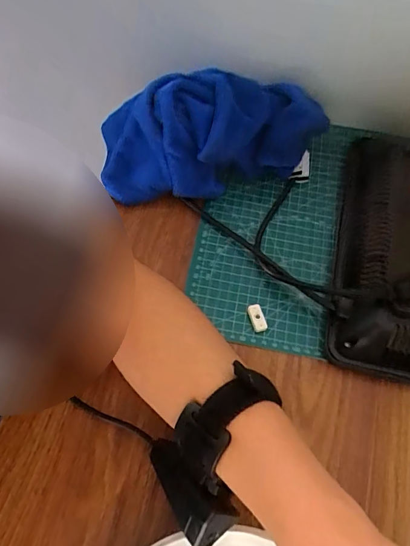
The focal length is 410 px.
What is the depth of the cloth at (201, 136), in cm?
42.4
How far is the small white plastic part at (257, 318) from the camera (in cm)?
38.3
